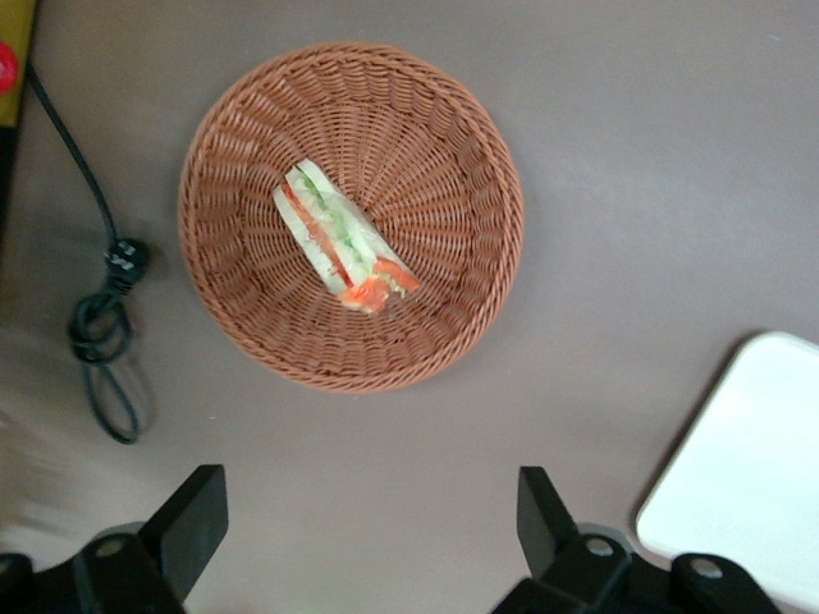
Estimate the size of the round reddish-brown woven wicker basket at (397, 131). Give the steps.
Physical size: about 29.0 cm
Edges: (351, 44), (351, 390)
Size in the image = 390 - 44 = 346 px
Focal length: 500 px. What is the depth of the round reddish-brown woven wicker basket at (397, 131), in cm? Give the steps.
Depth = focal length * physical size / size in the image = 500 * 29.0 / 346 = 41.9 cm
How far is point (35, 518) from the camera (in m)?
0.578
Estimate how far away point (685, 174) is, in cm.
44.7
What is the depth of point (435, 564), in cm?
57.1
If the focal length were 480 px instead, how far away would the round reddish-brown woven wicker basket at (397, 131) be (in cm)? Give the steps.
Depth = focal length * physical size / size in the image = 480 * 29.0 / 346 = 40.2 cm
